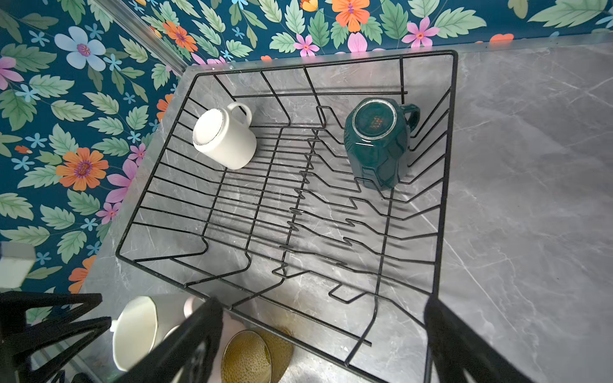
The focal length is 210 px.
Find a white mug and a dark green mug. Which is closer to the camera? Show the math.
White mug: at (222, 137), depth ≈ 35.7 cm
Dark green mug: at (377, 133), depth ≈ 22.4 cm
Comparison: 22.4 < 35.7
Closer: dark green mug
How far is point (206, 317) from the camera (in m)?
0.091
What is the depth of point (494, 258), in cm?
26.8
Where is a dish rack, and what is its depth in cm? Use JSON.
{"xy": [316, 254], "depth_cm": 33.6}
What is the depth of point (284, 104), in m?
0.475
